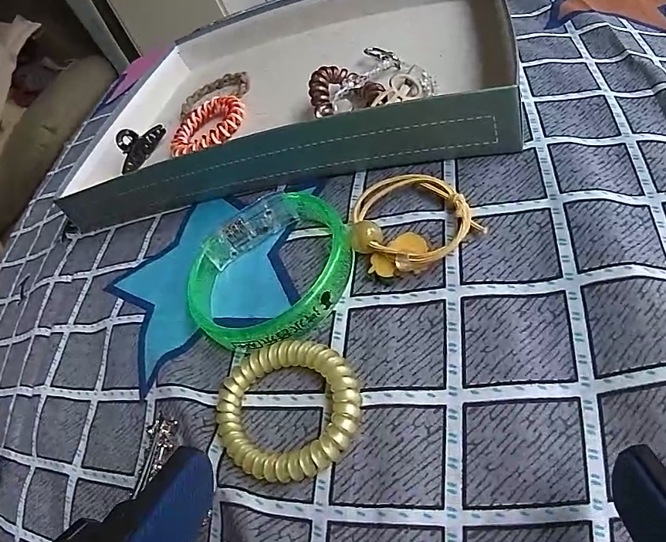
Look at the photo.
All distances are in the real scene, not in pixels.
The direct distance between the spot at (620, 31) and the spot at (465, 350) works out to 0.239 meters.
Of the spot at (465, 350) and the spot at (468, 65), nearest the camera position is the spot at (465, 350).
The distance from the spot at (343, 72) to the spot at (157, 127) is 0.144 meters.
